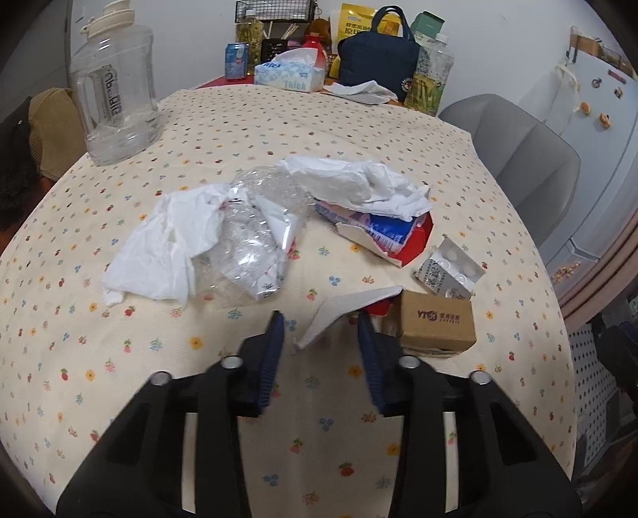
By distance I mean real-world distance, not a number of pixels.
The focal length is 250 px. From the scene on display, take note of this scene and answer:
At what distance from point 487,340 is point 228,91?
0.589m

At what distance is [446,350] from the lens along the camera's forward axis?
0.371 ft

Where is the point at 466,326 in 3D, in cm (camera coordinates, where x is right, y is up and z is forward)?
(7.9, -3.8, 11.0)

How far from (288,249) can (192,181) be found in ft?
0.475

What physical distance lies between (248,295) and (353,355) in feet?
0.228

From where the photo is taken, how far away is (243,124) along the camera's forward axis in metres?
0.294

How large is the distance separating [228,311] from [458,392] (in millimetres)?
121

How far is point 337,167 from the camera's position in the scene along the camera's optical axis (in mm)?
155

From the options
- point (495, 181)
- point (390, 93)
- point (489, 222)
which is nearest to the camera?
point (489, 222)

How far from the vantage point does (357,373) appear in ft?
0.393

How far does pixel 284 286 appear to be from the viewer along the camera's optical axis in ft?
0.485

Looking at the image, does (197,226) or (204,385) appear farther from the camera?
(197,226)

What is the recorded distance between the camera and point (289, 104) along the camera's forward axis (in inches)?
14.68

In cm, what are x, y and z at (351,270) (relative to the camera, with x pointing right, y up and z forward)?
(2.2, -1.0, 16.3)

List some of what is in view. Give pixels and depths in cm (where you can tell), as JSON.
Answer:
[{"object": "clear plastic water jug", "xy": [115, 92]}, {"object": "small brown cardboard box", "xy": [437, 320], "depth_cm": 11.1}, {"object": "stiff white paper scrap", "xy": [337, 306], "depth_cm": 12.0}, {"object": "foil blister pack", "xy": [450, 268]}]

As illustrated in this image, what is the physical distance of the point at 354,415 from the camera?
0.343 feet

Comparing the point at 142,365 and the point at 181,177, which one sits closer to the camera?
the point at 142,365

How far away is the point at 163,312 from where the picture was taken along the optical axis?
12.2 centimetres
